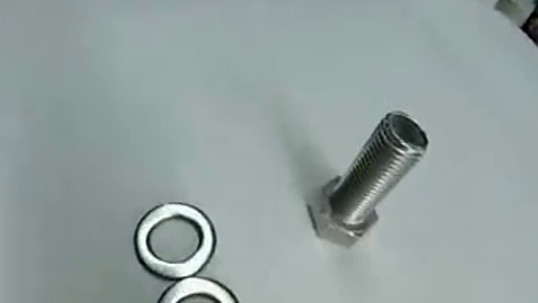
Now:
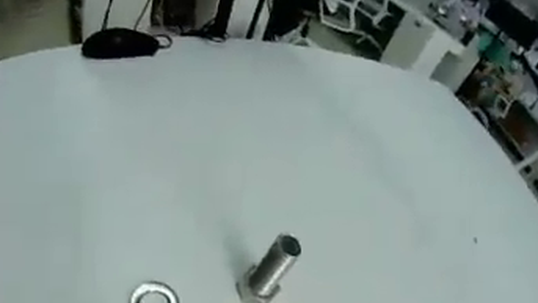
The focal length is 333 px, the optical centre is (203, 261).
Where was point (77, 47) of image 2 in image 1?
out of view
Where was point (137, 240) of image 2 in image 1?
[154, 144]
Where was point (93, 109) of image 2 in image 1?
[105, 5]
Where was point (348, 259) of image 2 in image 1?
[456, 185]
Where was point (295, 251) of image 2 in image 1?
[420, 141]
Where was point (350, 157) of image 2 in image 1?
[436, 64]
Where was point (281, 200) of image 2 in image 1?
[363, 97]
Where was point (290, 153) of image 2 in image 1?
[366, 47]
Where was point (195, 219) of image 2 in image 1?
[242, 114]
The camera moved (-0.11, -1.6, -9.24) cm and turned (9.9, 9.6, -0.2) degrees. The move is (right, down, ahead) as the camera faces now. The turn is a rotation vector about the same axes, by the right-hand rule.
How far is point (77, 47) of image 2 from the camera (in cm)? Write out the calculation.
Same point in image 1: out of view, so can't triangulate
Depth by eye: about 40.3 cm
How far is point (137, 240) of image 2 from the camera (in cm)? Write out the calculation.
Same point in image 1: (154, 144)
Lens distortion: too large to triangulate
Depth by eye: about 25.9 cm
